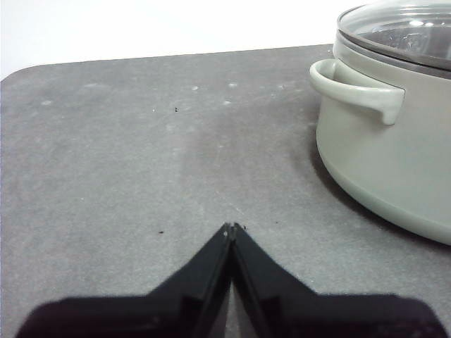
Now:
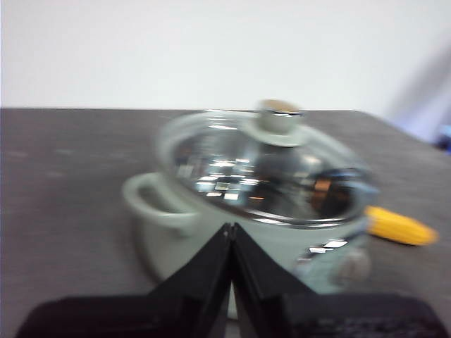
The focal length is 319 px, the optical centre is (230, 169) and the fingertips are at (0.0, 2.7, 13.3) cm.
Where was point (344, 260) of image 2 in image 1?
out of view
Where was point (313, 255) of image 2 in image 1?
out of view
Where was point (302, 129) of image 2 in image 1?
out of view
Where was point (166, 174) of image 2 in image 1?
[352, 50]
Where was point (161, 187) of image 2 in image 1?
[344, 71]
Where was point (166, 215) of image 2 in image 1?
[358, 89]
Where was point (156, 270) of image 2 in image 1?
[341, 180]
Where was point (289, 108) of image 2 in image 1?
out of view
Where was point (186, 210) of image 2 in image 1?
[384, 86]
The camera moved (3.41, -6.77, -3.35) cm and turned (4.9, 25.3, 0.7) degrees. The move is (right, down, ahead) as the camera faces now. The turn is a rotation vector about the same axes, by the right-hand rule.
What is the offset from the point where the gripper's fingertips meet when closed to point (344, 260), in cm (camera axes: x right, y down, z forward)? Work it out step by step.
Match in image 1: out of view, so can't triangulate
Depth ≈ 27.7 cm
Right of the camera = (x − centre x) × depth ÷ focal length = (344 − 230) × 27.7 ÷ 319 = 9.9 cm
Down from the camera = (y − centre y) × depth ÷ focal length = (260 − 169) × 27.7 ÷ 319 = 7.9 cm
Offset = (right, down, depth) − fingertips = (9.9, 7.9, 27.7) − (0.0, 2.7, 13.3) = (9.9, 5.2, 14.4) cm
Between the fingers? no
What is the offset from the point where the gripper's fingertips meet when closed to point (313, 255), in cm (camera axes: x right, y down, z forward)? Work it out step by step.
Match in image 1: out of view, so can't triangulate
Depth ≈ 26.2 cm
Right of the camera = (x − centre x) × depth ÷ focal length = (313 − 230) × 26.2 ÷ 319 = 6.8 cm
Down from the camera = (y − centre y) × depth ÷ focal length = (255 − 169) × 26.2 ÷ 319 = 7.1 cm
Offset = (right, down, depth) − fingertips = (6.8, 7.1, 26.2) − (0.0, 2.7, 13.3) = (6.8, 4.4, 12.9) cm
Between the fingers? no
